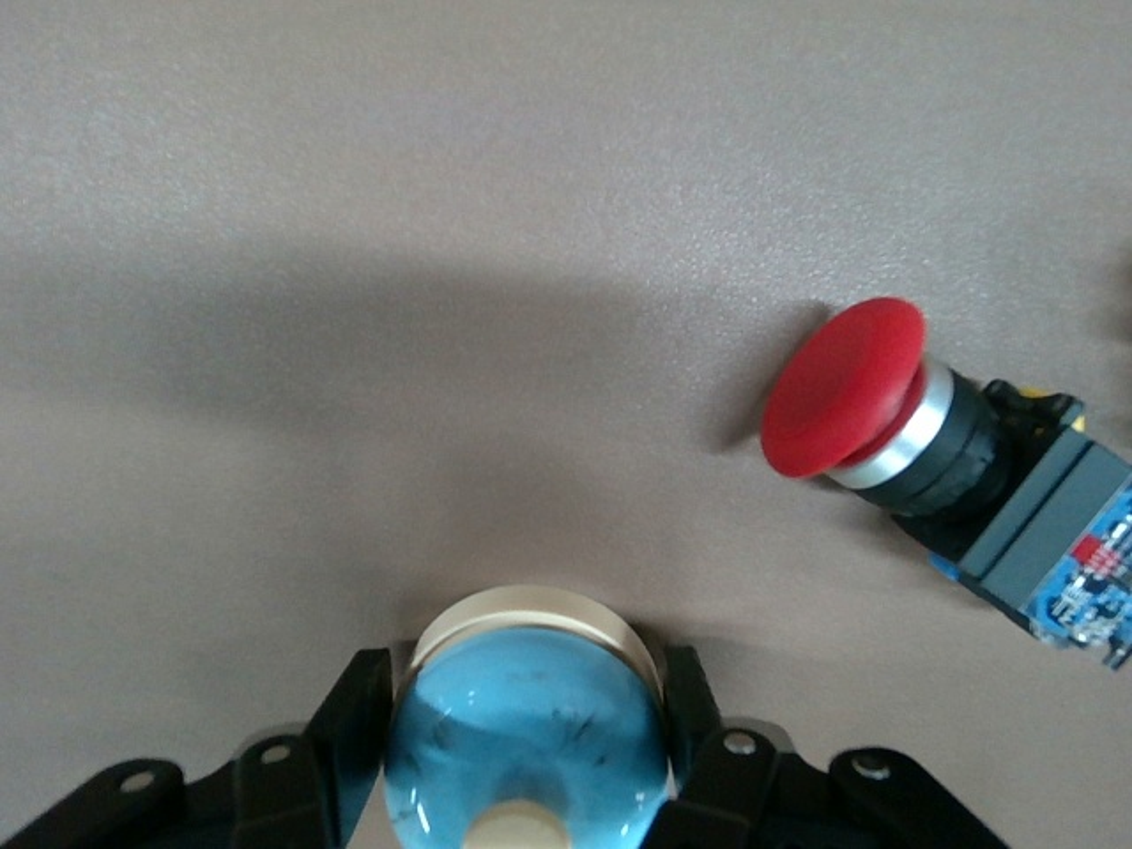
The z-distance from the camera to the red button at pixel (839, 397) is 11.8 cm.
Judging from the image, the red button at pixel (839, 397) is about 3.6 cm long.
